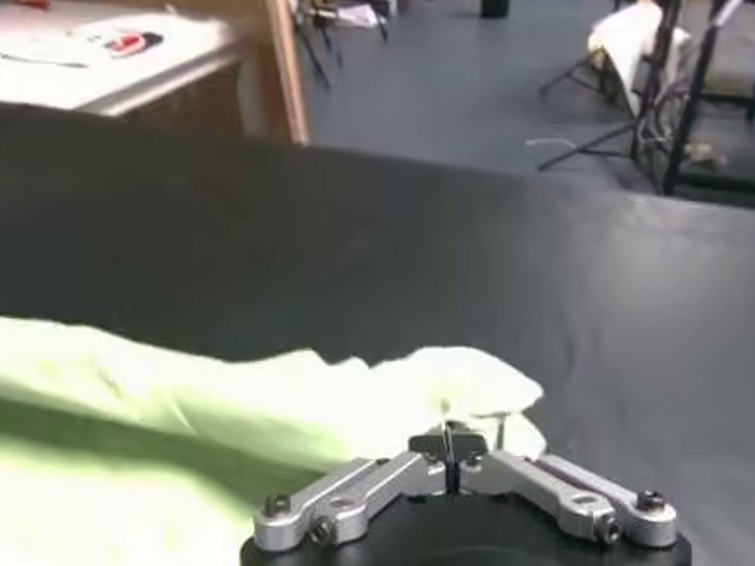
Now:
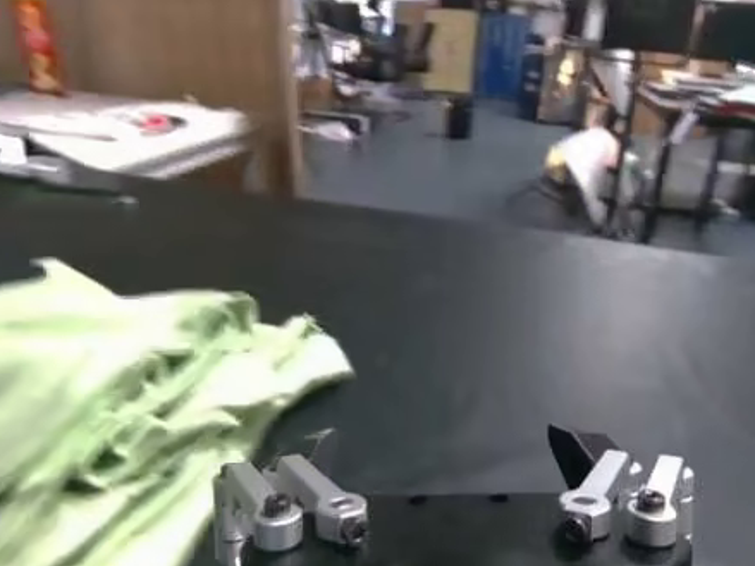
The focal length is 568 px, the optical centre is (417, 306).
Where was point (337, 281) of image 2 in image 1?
[267, 247]
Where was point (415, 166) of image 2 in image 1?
[444, 53]
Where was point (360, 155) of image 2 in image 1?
[386, 44]
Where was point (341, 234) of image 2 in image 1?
[286, 185]
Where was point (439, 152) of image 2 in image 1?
[471, 35]
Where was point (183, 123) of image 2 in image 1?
[158, 40]
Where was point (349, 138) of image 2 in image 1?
[376, 23]
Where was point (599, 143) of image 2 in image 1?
[643, 22]
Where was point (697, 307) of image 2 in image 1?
[642, 273]
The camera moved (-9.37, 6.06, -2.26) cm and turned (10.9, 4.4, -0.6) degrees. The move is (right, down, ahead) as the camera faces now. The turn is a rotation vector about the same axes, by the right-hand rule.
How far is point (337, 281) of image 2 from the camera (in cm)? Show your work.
In image 1: (267, 247)
Lens distortion: small
Without the rotation = (267, 247) rotated by (-10.9, -4.4, 0.6) degrees = (220, 353)
Shift in x = 220 - 337 = -117 px
Pixels from centre = 220 - 417 = -197 px
Depth = (focal length * move right - pixels from centre * move ahead) / shift = (568 * (-9.37) - (-197) * (-2.26)) / (-117) = (-5322.16 - 445.22) / (-117) = -5767.38 / (-117) = 49.3 cm
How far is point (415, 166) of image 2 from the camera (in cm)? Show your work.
In image 1: (444, 53)
Lens distortion: small
Without the rotation = (444, 53) rotated by (-10.9, -4.4, 0.6) degrees = (402, 174)
Shift in x = 402 - 415 = -13 px
Pixels from centre = 402 - 417 = -15 px
Depth = (focal length * move right - pixels from centre * move ahead) / shift = (568 * (-9.37) - (-15) * (-2.26)) / (-13) = (-5322.16 - 33.9) / (-13) = -5356.06 / (-13) = 412.0 cm
